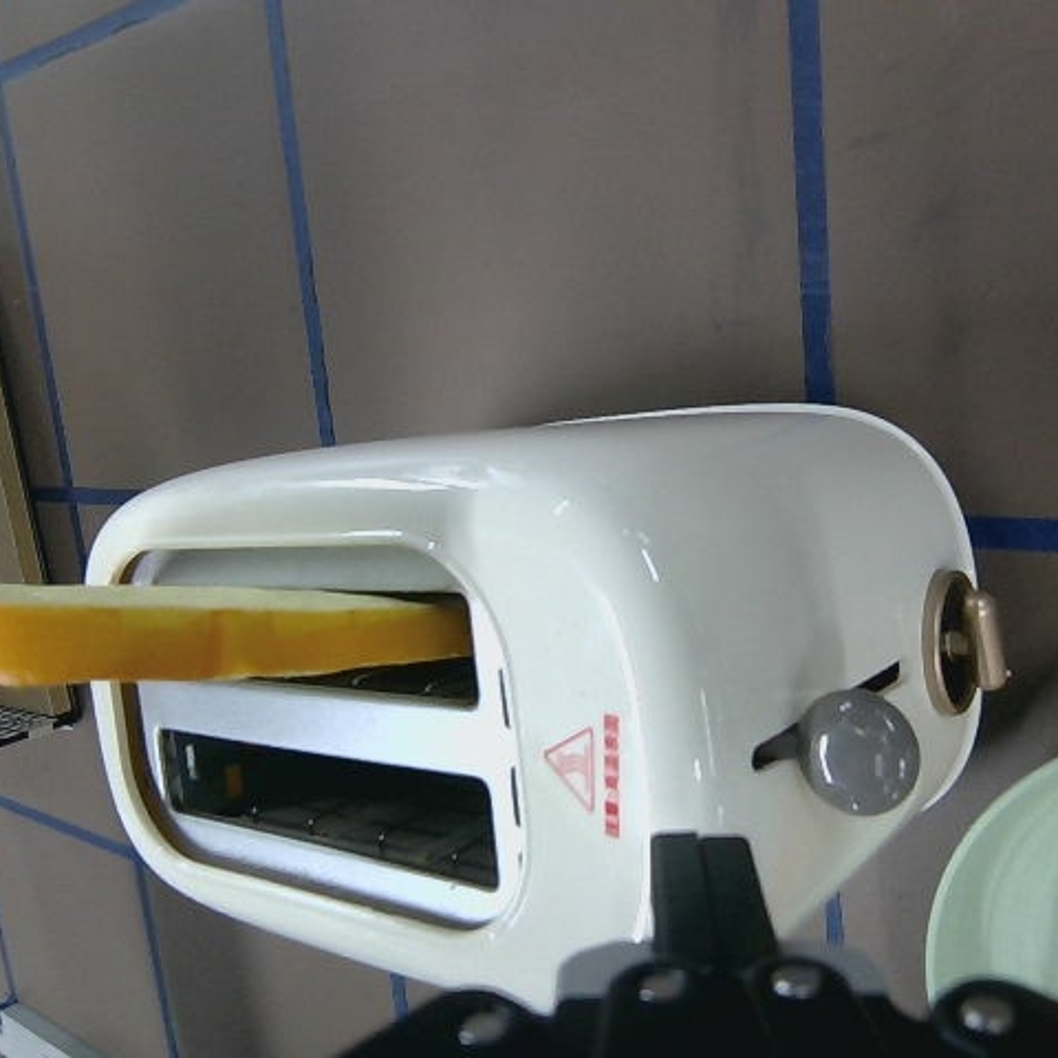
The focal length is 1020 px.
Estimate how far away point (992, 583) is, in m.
0.315
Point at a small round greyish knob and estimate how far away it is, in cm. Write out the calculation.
Pixel: (856, 759)
Edge pixels: (858, 688), (858, 814)
Apparent span = 814 - 688 = 126 px
Actual span ≈ 2.4 cm
Depth = focal length × actual span / apparent span = 1020 × 2.4 / 126 = 19.4 cm
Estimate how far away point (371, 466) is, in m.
0.226
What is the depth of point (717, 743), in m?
0.189
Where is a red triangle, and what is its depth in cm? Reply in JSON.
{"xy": [571, 759], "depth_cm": 20.2}
